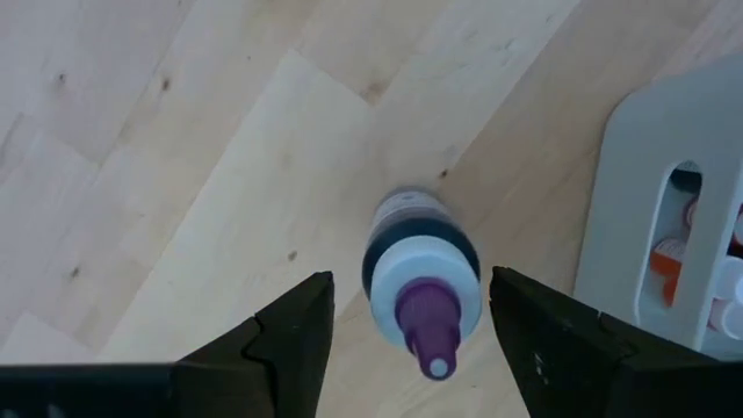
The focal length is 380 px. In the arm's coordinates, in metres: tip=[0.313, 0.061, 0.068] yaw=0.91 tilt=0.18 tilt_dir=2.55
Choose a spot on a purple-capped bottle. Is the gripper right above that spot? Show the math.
Purple-capped bottle: at (422, 288)
Going straight down, the gripper lands at: (409, 278)
Error right in the picture ≈ 0.002 m
Error up in the picture ≈ 0.004 m
Picture right, in the arm's axes = (cos(yaw), sin(yaw)) = (cos(0.91), sin(0.91)) = (0.614, 0.790)
Picture up, in the arm's axes = (-sin(yaw), cos(yaw)) = (-0.790, 0.614)
Move = error right * picture right + error up * picture up = 0.002 * (0.614, 0.790) + 0.004 * (-0.790, 0.614) = (-0.002, 0.004) m
Target = tip + move = (0.313, 0.061) + (-0.002, 0.004) = (0.311, 0.065) m
Length of the move = sqrt((-0.002)^2 + 0.004^2) = 0.004 m
Lined up (within 0.02 m)? 0.004 < 0.02, so yes
